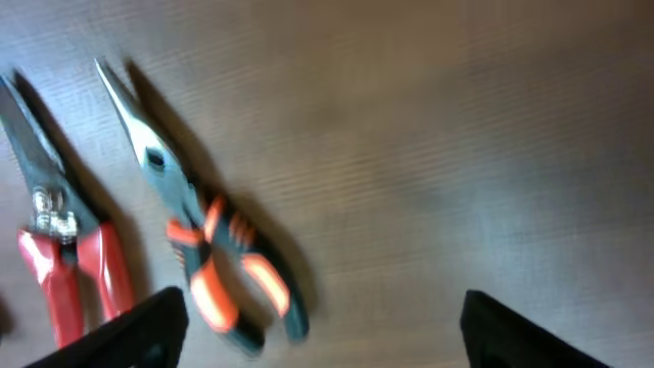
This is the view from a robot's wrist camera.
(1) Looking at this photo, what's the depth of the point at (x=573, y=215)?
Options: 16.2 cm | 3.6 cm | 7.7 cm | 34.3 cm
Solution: 16.2 cm
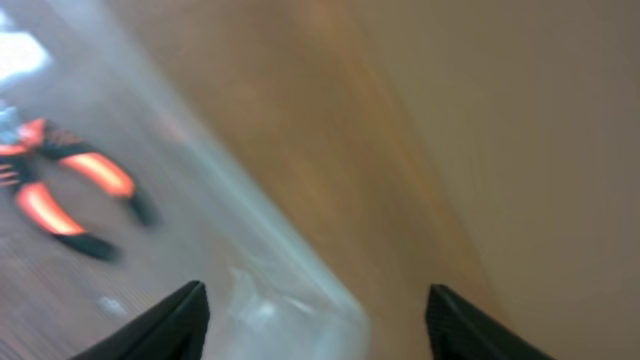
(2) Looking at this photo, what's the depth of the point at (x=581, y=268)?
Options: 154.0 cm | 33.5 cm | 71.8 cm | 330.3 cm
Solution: 33.5 cm
